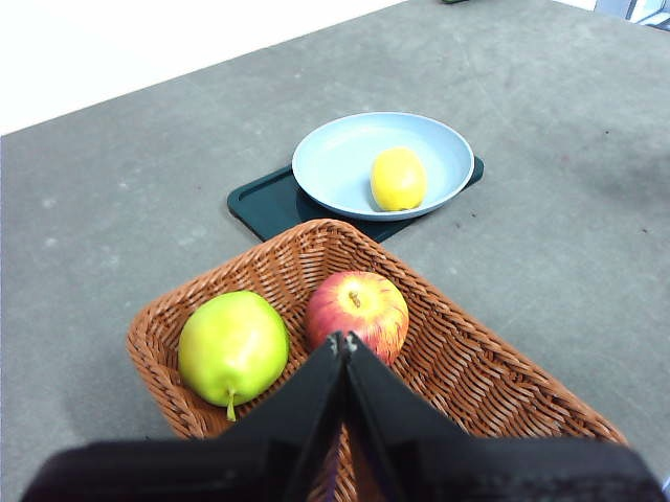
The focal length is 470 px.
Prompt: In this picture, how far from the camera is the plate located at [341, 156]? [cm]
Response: 57.9

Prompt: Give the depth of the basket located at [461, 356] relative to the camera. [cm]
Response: 33.0

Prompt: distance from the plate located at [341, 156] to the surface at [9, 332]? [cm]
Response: 38.1

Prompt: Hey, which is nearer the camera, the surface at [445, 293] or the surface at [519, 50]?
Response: surface at [445, 293]

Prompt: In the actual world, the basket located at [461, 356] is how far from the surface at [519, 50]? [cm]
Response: 64.7

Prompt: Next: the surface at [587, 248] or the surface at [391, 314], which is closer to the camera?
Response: surface at [391, 314]

